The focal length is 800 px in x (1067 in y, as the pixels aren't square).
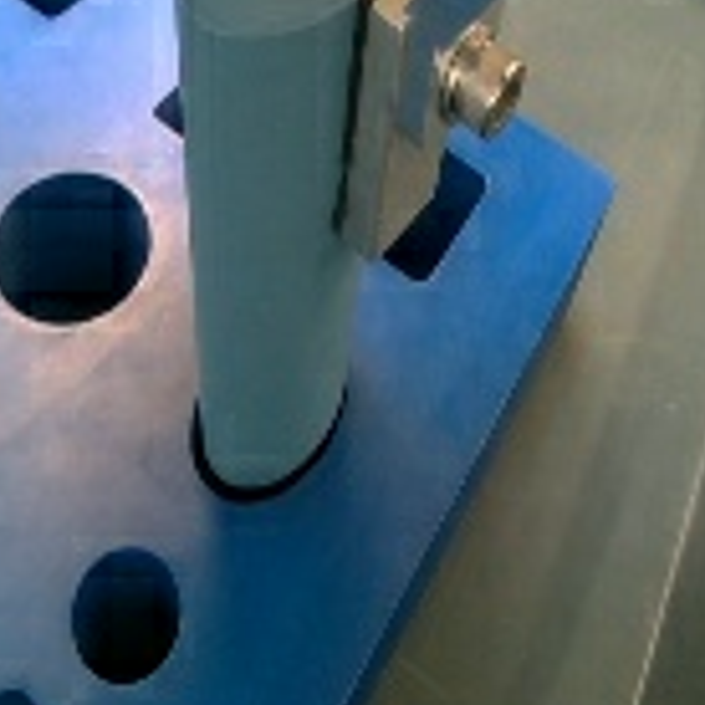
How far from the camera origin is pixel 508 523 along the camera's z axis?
0.249m

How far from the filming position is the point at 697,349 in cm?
29.5

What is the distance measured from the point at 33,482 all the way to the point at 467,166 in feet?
0.478

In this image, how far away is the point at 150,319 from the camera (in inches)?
7.99

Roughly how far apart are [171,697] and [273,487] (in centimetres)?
4.2

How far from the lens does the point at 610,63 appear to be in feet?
1.218

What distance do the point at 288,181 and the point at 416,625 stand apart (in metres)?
0.133

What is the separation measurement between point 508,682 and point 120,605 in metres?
0.107

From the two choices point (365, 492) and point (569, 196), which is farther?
point (569, 196)

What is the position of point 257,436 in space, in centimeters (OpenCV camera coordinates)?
(-2.0, 1.3, 17.1)

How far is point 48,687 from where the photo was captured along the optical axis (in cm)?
15.6

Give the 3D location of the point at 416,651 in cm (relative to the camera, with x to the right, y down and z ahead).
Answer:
(1.7, 6.1, 22.5)

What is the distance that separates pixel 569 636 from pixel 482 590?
0.025 m

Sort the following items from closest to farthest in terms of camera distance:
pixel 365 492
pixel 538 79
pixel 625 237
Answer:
pixel 365 492
pixel 625 237
pixel 538 79

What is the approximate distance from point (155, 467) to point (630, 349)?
0.179 metres

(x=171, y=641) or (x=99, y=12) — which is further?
(x=99, y=12)

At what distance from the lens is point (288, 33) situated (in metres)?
0.106

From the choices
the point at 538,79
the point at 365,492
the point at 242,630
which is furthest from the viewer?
the point at 538,79

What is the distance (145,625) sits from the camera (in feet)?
0.611

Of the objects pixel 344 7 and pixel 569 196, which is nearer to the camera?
pixel 344 7

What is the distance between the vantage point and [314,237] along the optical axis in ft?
0.442

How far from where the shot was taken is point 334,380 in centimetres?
17.5

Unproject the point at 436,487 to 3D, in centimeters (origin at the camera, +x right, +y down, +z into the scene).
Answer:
(1.9, 2.4, 19.3)
